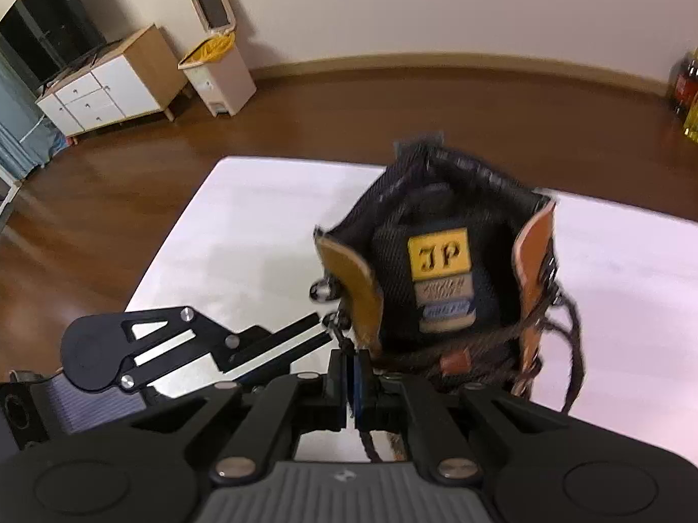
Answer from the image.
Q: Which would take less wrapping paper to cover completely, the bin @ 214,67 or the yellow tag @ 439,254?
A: the yellow tag
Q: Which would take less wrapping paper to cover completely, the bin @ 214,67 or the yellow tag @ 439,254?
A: the yellow tag
